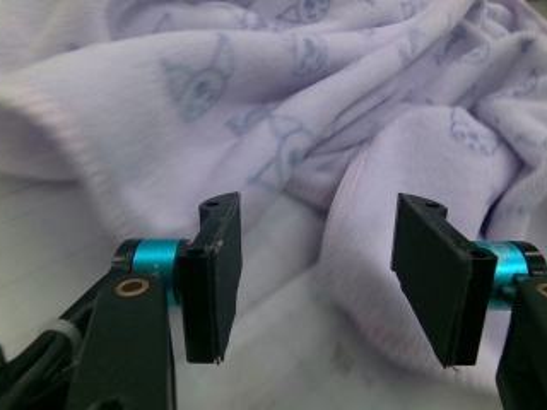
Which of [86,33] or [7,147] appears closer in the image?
[7,147]

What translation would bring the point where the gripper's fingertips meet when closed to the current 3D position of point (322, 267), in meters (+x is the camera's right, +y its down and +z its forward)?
(0.005, 0.014, 0.015)

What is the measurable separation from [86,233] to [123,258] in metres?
0.057

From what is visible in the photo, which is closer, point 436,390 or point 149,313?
point 149,313

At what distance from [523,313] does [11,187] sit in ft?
0.504

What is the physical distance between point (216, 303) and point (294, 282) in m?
0.062

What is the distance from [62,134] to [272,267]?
0.256 feet

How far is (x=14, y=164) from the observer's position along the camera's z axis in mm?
129

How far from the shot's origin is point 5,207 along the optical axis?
0.126 m

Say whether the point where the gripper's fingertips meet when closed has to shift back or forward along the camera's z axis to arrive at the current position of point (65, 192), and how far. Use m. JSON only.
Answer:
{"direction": "forward", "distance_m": 0.021}

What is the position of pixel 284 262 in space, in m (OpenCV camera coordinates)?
(0.004, 0.021, 0.137)

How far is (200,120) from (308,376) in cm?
9.2

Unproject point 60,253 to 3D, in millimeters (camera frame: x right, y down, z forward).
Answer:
(-69, 16, 121)

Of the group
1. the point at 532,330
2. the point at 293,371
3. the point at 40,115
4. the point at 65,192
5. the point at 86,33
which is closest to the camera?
the point at 532,330

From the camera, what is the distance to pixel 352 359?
0.395 ft

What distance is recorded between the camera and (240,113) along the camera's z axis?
0.481ft

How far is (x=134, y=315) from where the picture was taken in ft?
0.202

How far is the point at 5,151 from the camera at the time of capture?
125mm

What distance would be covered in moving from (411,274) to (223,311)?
4.7cm

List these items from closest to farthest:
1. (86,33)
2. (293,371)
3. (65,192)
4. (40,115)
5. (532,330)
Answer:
(532,330) → (40,115) → (293,371) → (65,192) → (86,33)

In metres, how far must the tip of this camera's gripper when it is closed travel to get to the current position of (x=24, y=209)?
0.098

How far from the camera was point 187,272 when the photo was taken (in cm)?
7.2

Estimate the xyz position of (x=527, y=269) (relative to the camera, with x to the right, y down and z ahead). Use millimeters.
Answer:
(53, 13, 75)

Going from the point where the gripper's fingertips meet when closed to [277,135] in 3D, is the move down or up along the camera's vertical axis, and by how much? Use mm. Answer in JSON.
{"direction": "up", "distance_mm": 33}

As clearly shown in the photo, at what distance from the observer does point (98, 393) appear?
0.156 feet

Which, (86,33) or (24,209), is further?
(86,33)

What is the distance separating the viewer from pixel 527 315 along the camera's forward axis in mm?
63
